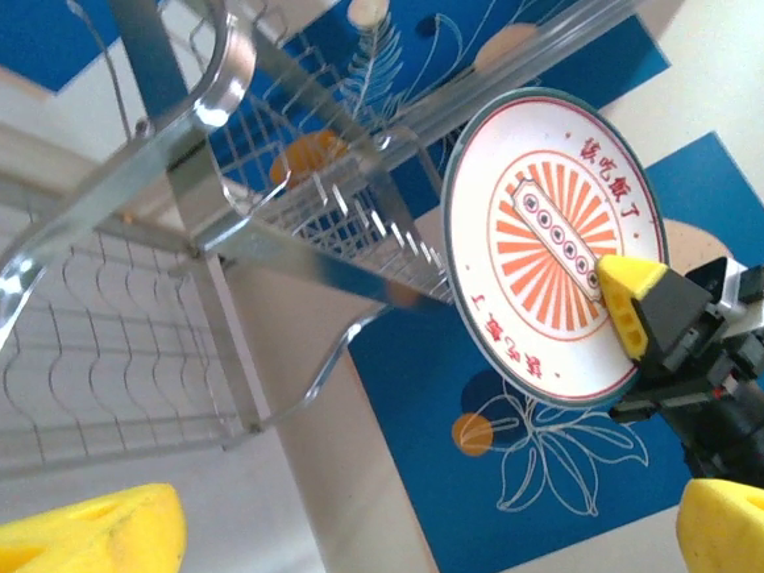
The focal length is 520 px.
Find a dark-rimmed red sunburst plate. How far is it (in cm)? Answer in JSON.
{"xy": [547, 194], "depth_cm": 29.9}
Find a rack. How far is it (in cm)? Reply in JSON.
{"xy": [125, 335], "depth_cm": 57.2}
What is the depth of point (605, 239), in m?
0.32
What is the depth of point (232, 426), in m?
0.65
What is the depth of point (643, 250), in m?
0.33
